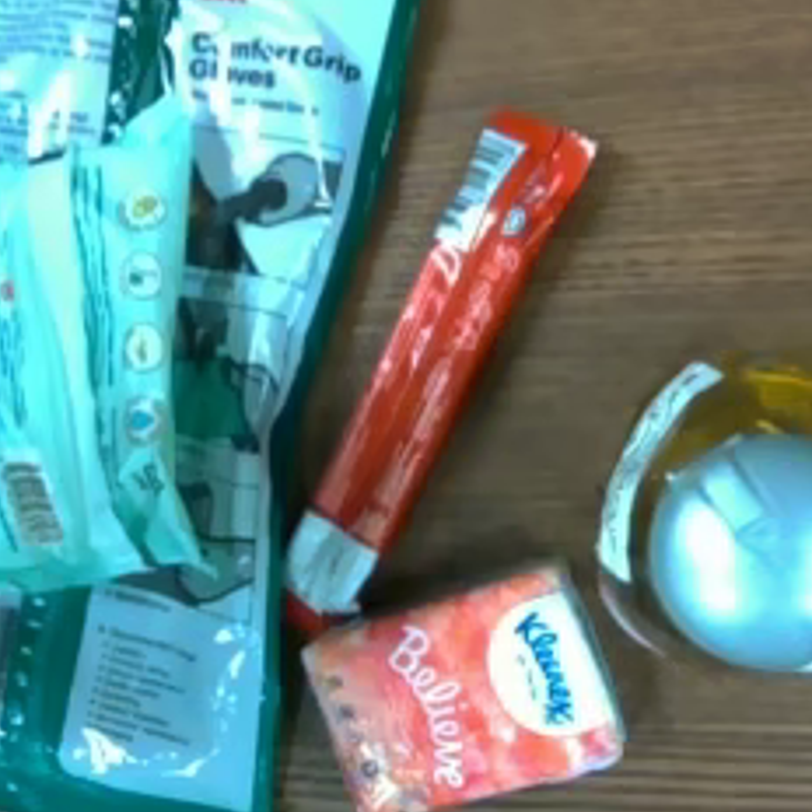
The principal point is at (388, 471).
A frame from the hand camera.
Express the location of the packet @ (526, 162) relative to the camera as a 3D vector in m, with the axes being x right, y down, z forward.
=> (0.037, -0.082, 0.299)
